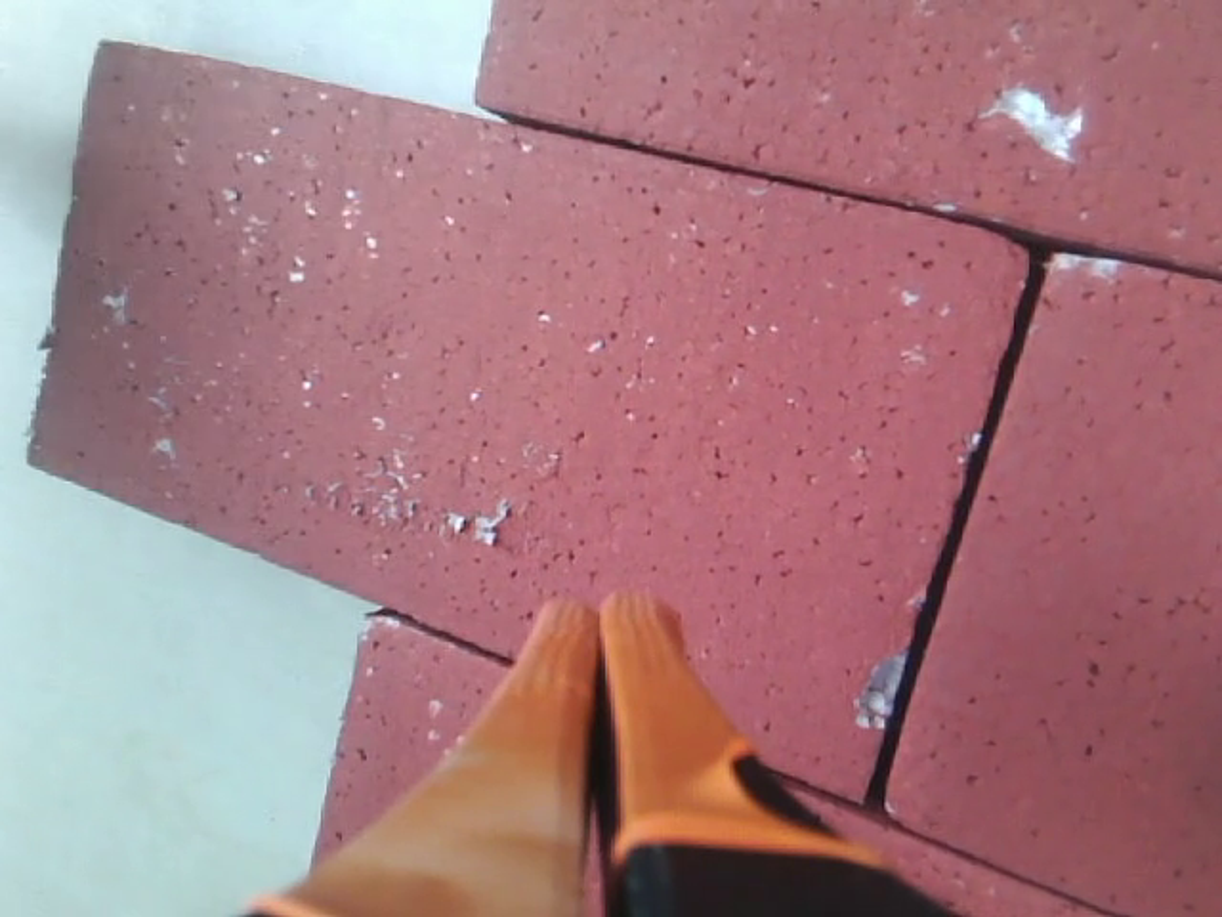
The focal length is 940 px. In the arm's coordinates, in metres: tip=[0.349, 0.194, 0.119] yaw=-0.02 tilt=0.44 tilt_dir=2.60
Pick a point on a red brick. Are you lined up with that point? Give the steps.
Red brick: pixel (718, 381)
Spot straight below the gripper: (754, 519)
Gap right in the image ≈ -0.010 m
Gap up in the image ≈ 0.029 m
Image right, in the arm's axes = (cos(yaw), sin(yaw)) = (cos(-0.02), sin(-0.02)) = (1.000, -0.020)
Image up, in the arm's axes = (-sin(yaw), cos(yaw)) = (0.020, 1.000)
Move = gap right × image right + gap up × image up = -0.010 × (1.000, -0.020) + 0.029 × (0.020, 1.000) = (-0.009, 0.029) m
Target = tip + move = (0.349, 0.194) + (-0.009, 0.029) = (0.340, 0.223) m
Length of the move = √((-0.009)² + 0.029²) = 0.030 m
Lined up (within 0.02 m)? 0.030 ≥ 0.02, so no
